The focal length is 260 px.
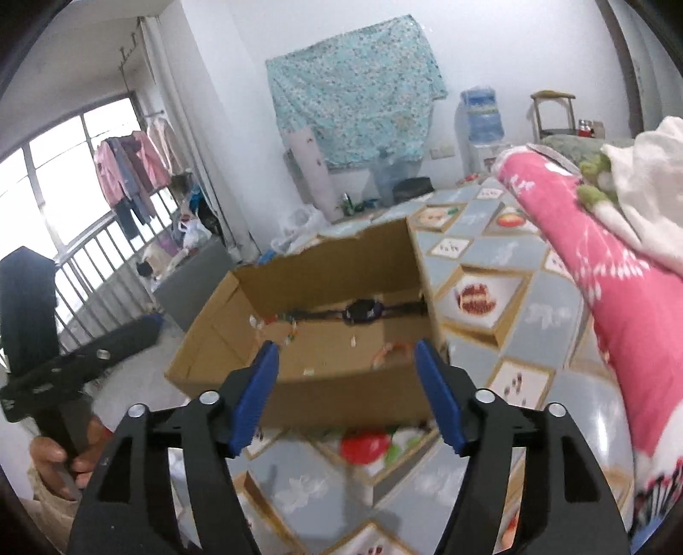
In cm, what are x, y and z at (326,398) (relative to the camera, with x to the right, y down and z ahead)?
(-1.8, 9.3, 19.3)

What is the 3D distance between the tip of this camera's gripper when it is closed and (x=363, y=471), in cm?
15.9

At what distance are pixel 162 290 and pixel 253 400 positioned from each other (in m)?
1.563

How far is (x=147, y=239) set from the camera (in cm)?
200.1

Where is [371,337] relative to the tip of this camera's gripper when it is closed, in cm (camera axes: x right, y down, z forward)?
(2.8, 3.7, 20.6)

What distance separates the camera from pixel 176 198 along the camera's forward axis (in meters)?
2.296

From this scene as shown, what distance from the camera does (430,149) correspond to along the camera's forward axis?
171.8 centimetres

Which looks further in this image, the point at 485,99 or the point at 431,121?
the point at 431,121

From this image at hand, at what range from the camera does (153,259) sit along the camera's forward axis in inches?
53.38

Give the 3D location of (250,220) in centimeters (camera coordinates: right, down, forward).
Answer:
(-74.3, -45.3, 185.1)

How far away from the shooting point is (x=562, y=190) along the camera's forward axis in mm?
369

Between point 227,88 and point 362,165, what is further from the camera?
point 362,165

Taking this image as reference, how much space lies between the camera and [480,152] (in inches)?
56.78

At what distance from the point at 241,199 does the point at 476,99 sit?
1.763 m

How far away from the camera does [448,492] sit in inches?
6.10

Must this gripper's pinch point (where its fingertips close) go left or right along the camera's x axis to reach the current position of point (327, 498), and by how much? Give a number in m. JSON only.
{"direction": "left", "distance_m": 0.021}

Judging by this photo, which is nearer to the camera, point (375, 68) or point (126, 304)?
point (375, 68)

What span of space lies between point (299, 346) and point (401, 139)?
182.9 centimetres

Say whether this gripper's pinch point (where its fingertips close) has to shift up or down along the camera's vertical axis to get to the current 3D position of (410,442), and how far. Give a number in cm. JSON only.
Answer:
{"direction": "down", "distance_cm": 11.6}

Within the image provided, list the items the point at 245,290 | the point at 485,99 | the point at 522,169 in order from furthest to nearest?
1. the point at 485,99
2. the point at 522,169
3. the point at 245,290

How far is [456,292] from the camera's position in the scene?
34.6cm

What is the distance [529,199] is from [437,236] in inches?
9.11

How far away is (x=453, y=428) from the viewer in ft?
0.208

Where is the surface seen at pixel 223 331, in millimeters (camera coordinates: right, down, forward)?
(-186, 75, 351)

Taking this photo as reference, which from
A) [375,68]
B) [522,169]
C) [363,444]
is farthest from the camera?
[375,68]

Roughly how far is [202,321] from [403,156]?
1.835 metres

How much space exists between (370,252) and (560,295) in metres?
0.261
